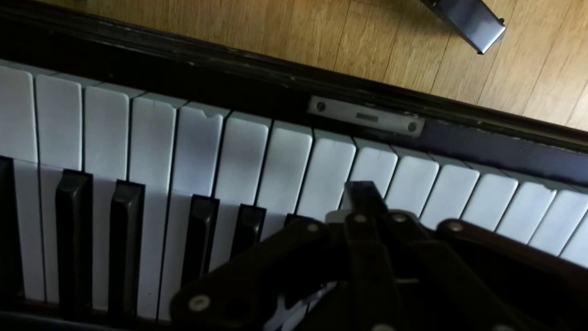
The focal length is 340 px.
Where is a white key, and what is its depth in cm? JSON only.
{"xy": [374, 161], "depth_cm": 18.2}
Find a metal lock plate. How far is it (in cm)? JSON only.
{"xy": [365, 115], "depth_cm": 19.4}
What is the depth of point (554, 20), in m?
0.83
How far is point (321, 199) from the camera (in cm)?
19.0
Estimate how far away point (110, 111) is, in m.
0.17
